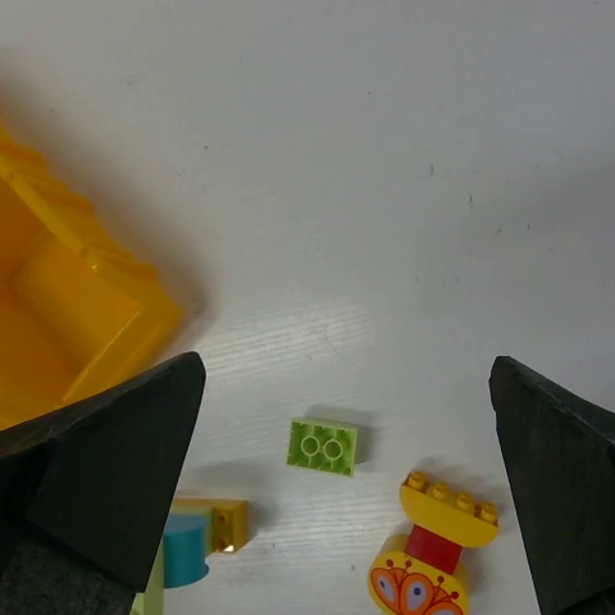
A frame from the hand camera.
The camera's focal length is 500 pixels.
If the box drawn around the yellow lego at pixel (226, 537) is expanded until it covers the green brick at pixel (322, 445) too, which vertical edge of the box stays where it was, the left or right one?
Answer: left
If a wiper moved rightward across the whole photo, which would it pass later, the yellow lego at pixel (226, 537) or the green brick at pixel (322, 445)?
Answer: the green brick
